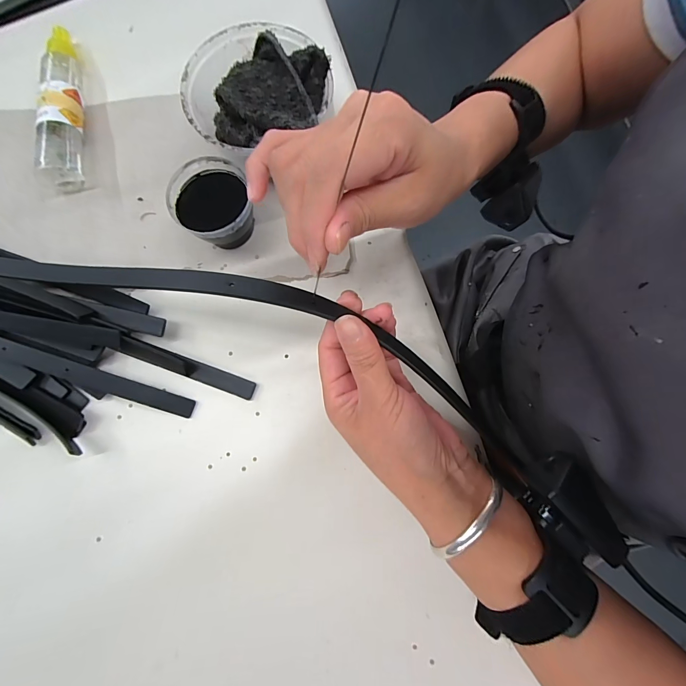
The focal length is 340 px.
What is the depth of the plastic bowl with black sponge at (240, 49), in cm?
28.4
